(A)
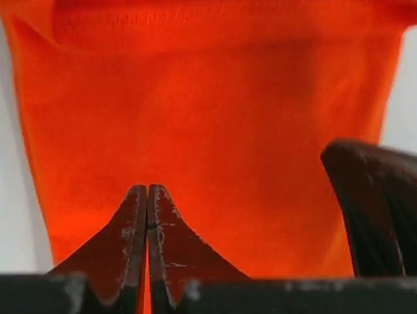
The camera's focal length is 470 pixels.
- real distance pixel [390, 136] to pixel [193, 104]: 5 inches.
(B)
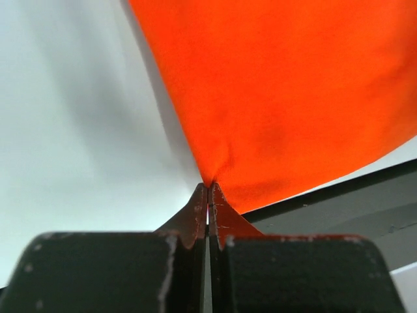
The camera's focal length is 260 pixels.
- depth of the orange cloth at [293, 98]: 6 inches.
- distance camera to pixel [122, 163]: 6 inches.
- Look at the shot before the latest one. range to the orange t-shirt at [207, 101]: 9 inches.
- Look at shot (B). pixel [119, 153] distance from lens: 6 inches.
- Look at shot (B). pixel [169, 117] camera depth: 6 inches.
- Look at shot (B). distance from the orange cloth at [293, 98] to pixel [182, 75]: 3 inches.
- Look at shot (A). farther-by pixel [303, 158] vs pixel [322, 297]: 9 inches.
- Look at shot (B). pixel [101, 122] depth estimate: 5 inches.
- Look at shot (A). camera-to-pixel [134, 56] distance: 8 inches.
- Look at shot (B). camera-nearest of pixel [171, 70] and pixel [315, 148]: Pixel [171, 70].
